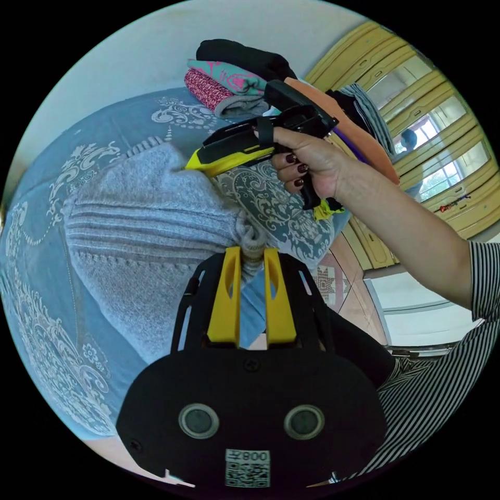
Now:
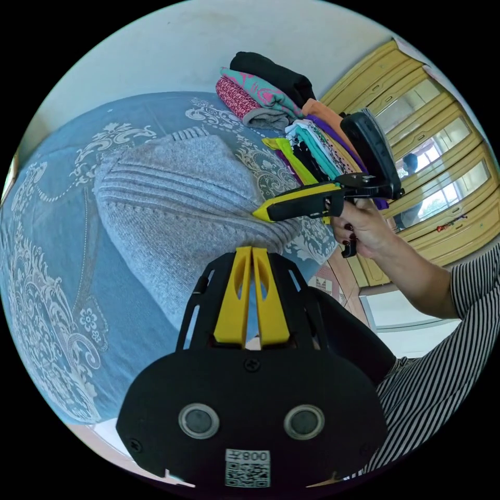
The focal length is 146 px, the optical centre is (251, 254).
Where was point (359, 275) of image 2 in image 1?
[362, 257]
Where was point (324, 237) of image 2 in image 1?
[316, 236]
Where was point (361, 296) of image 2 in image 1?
[365, 279]
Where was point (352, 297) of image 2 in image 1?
[356, 280]
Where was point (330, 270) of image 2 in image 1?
[332, 257]
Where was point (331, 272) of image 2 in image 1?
[333, 259]
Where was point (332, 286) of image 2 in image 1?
[335, 273]
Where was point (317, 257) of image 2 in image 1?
[307, 261]
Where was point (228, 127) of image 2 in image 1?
[198, 123]
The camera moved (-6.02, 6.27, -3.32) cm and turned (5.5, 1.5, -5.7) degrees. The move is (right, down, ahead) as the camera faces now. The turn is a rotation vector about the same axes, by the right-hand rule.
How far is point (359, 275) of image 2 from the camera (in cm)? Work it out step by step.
In image 1: (362, 257)
Lens distortion: too large to triangulate
Depth by eye ≈ 160.6 cm
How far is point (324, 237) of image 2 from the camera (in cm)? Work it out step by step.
In image 1: (316, 236)
Lens distortion: too large to triangulate
Depth by eye ≈ 47.0 cm
